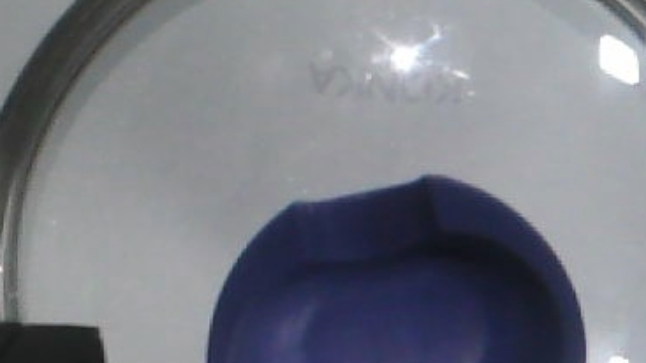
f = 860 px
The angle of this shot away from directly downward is 5 degrees.
